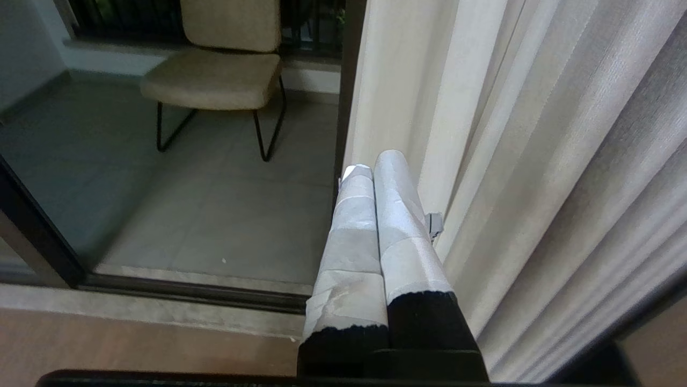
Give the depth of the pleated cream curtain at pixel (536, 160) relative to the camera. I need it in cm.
39.5 centimetres

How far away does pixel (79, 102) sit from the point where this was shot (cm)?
203.8 centimetres

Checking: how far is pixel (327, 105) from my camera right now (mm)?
2157 millimetres

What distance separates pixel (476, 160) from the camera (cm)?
47.0 centimetres

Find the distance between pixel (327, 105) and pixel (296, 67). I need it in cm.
29.9 centimetres

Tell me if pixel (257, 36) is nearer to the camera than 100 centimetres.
No

